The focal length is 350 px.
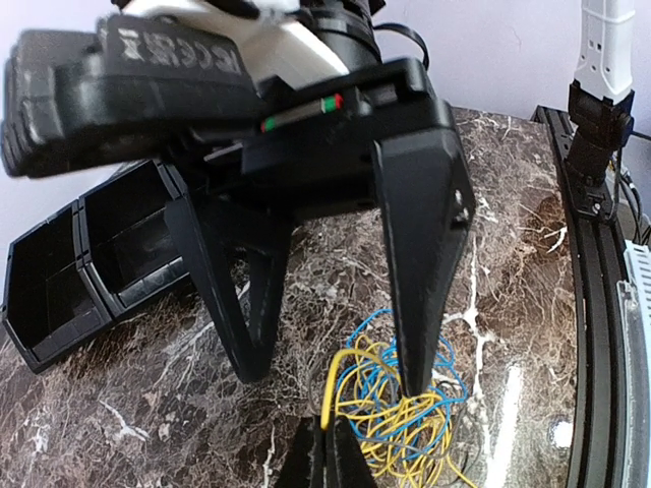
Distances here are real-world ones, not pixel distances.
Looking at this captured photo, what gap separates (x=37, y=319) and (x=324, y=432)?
0.404 m

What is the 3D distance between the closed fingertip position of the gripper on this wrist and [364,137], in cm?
8.6

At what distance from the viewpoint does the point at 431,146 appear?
8.5 centimetres

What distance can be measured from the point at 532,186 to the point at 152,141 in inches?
18.07

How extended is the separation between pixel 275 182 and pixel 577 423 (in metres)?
0.299

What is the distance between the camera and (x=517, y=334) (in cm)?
27.2

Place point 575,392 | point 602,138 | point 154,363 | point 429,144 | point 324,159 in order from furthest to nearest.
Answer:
1. point 602,138
2. point 154,363
3. point 575,392
4. point 324,159
5. point 429,144

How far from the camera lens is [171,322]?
32.7cm

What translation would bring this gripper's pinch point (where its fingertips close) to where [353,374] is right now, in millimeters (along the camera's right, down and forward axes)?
(27, 49, 174)

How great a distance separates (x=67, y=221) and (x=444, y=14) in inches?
26.57

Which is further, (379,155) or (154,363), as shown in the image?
(154,363)

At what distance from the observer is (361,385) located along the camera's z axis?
256mm

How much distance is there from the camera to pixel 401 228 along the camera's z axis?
91 mm

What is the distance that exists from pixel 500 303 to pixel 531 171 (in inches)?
9.21

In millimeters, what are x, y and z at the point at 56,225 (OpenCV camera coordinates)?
(-332, -26, 359)

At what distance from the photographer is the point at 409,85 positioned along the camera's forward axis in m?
0.094

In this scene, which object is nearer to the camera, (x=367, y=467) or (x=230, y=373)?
(x=367, y=467)

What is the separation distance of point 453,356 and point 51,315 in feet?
1.492

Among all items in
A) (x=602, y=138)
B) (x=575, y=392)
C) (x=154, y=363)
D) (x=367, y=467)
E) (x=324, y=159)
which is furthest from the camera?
(x=602, y=138)

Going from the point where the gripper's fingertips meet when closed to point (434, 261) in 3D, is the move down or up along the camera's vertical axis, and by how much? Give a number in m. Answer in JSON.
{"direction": "up", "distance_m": 0.050}

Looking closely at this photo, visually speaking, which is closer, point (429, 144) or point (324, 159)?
point (429, 144)

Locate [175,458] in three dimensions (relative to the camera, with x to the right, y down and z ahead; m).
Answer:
(-0.117, 0.176, 0.236)

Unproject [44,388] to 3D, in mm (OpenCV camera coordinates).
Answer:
(-302, 159, 281)

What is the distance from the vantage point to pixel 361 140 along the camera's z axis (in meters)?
0.098

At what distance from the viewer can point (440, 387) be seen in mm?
254

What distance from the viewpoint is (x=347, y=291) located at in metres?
0.330

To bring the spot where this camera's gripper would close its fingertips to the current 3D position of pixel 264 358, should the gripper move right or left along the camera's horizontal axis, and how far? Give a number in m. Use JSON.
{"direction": "left", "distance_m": 0.025}
